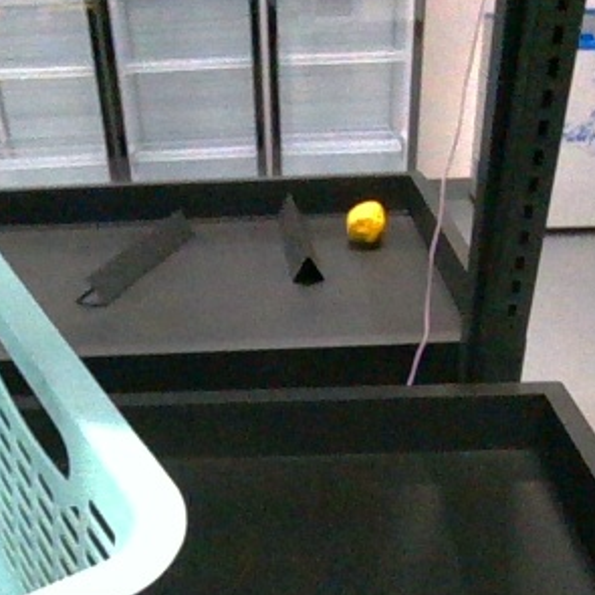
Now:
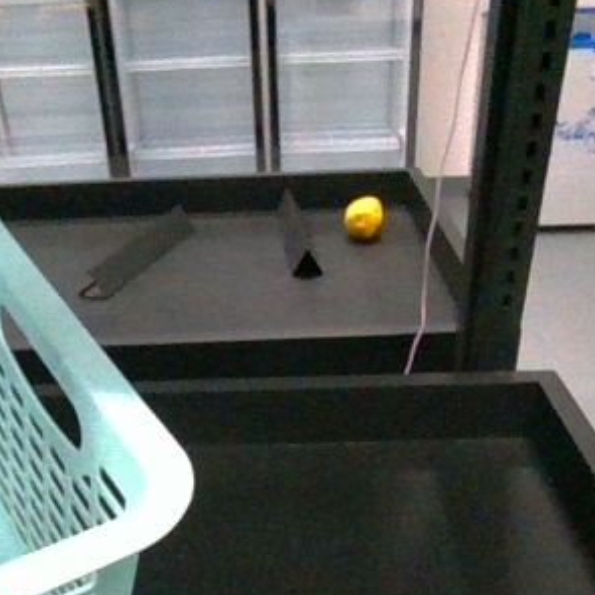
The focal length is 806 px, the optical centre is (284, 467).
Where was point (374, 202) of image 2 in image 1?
[376, 207]
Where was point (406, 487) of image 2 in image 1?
[409, 501]
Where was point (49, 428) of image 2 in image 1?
[37, 455]
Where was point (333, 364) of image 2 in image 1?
[335, 373]
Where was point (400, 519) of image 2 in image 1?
[403, 535]
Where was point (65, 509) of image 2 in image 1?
[54, 538]
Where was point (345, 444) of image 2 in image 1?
[347, 456]
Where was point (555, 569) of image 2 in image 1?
[563, 588]
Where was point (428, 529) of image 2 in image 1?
[432, 545]
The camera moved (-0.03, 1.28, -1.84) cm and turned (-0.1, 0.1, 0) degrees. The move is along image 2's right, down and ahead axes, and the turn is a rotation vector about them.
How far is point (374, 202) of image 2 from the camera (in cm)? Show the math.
Match in image 1: (376, 207)
Lens distortion: small
Without the rotation = (376, 207) rotated by (0.1, -0.1, 0) degrees = (375, 205)
Parallax in y = 205 - 202 = 3 px, too small to triangulate
Depth by eye: about 142.5 cm
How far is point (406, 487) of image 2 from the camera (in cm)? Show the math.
Match in image 1: (409, 501)
Lens distortion: small
Without the rotation = (409, 501) rotated by (0.1, -0.1, 0) degrees = (408, 500)
Parallax in y = 500 - 487 = 13 px
Pixels from centre = 500 - 467 = 33 px
Depth = (focal length * move down - pixels from centre * move ahead) / parallax = (806 * 1.28 - 33 * (-1.84)) / 13 = (1031.68 - (-60.72)) / 13 = 1092.4 / 13 = 84.0 cm
